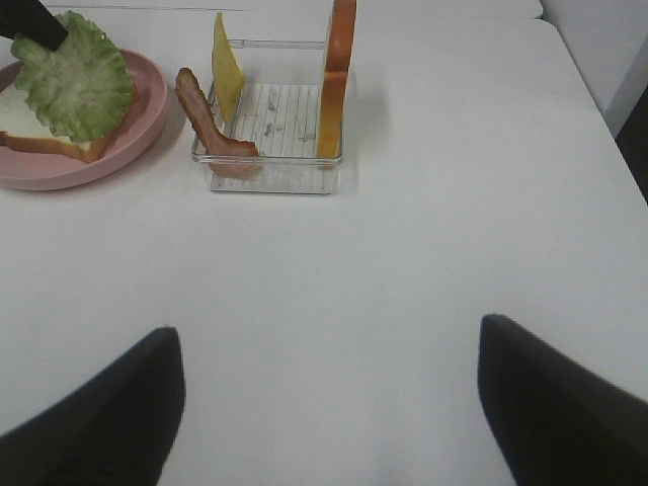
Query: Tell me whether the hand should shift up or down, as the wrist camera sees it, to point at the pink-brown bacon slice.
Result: Move the hand up.
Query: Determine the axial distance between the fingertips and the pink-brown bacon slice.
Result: Around 35.0cm to go.
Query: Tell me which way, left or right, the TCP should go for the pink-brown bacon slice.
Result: The pink-brown bacon slice? left.
